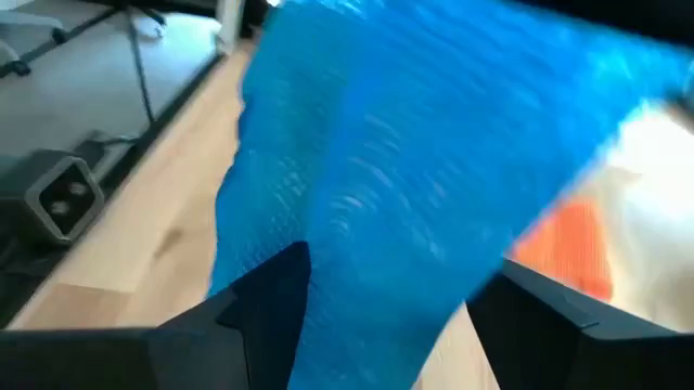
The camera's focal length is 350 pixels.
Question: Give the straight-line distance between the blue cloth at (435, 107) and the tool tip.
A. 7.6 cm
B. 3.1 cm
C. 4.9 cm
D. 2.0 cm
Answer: C. 4.9 cm

